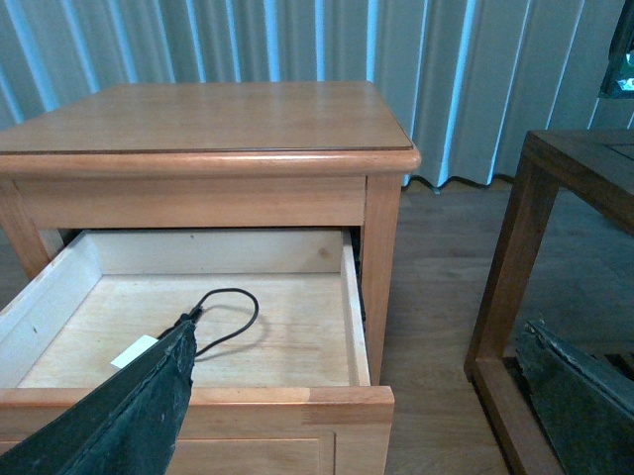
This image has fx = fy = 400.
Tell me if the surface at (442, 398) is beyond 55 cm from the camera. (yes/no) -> yes
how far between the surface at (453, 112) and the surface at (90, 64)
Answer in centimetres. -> 113.2 cm
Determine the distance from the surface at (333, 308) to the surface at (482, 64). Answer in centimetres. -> 110.2 cm
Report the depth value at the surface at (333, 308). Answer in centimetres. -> 48.2 cm
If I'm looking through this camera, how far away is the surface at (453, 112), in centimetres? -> 132.4 cm
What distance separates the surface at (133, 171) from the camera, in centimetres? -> 39.7 cm
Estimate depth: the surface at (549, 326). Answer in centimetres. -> 87.0 cm
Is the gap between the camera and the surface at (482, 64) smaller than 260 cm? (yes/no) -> yes
